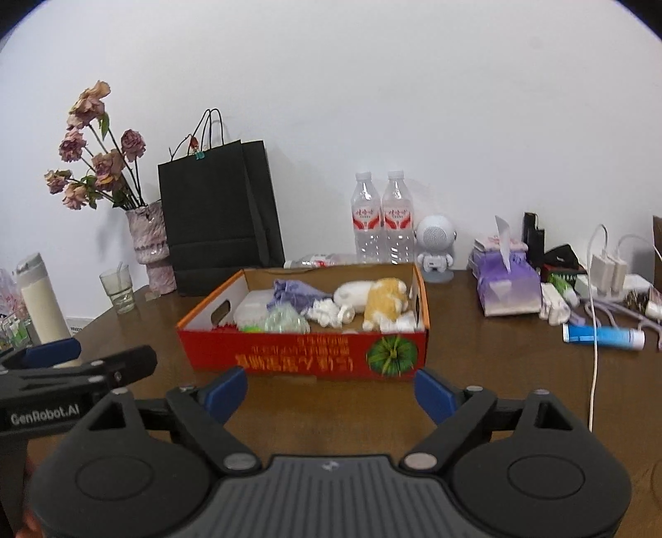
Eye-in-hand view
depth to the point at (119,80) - 22.9 in
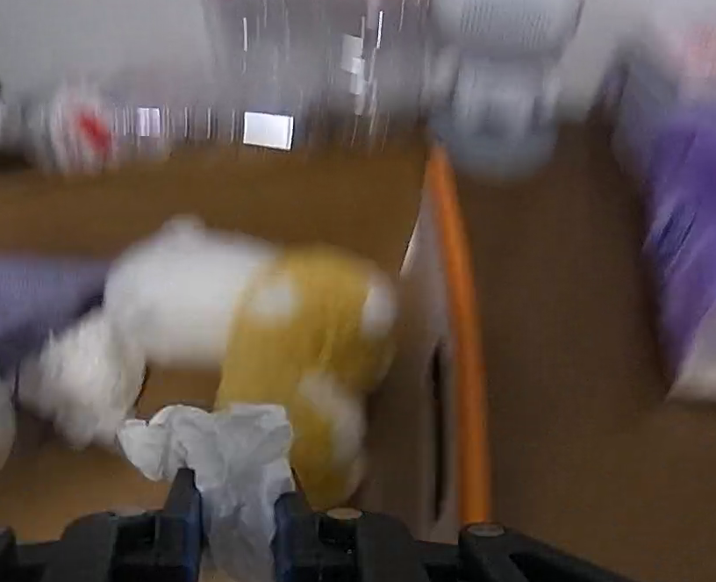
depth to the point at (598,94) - 16.3 in
